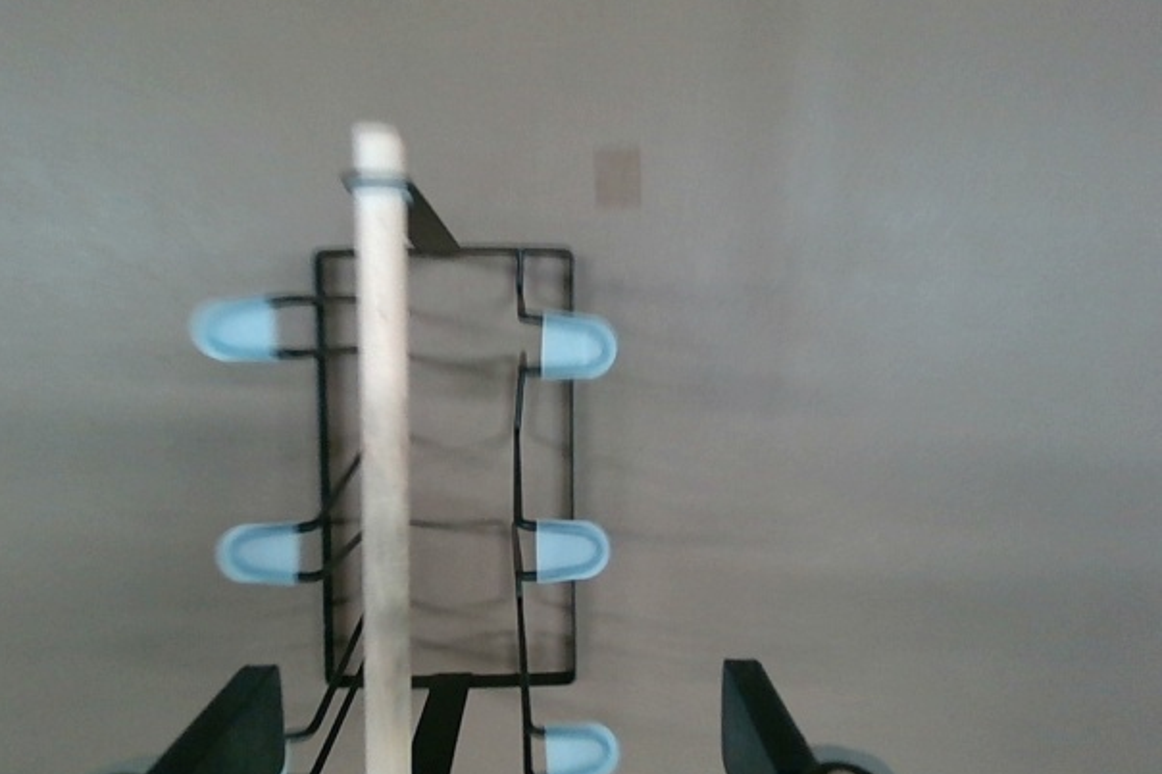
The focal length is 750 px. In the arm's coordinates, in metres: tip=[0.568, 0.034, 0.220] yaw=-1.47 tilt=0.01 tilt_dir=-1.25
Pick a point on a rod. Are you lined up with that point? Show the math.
Rod: pixel (381, 505)
Going straight down, the gripper lands at: (528, 477)
Offset right in the picture ≈ -0.037 m
Offset up in the picture ≈ 0.028 m, ignoring height (the point only appears below the landing spot because of the viewpoint)
Picture right, in the arm's axes = (cos(yaw), sin(yaw)) = (cos(-1.47), sin(-1.47)) = (0.101, -0.995)
Picture up, in the arm's axes = (-sin(yaw), cos(yaw)) = (0.995, 0.101)
Move = offset right × picture right + offset up × picture up = -0.037 × (0.101, -0.995) + 0.028 × (0.995, 0.101) = (0.024, 0.040) m
New position = tip + move = (0.568, 0.034) + (0.024, 0.040) = (0.592, 0.074) m
Distance to move = √(0.024² + 0.040²) = 0.047 m
Lined up (within 0.02 m)? 0.047 ≥ 0.02, so no
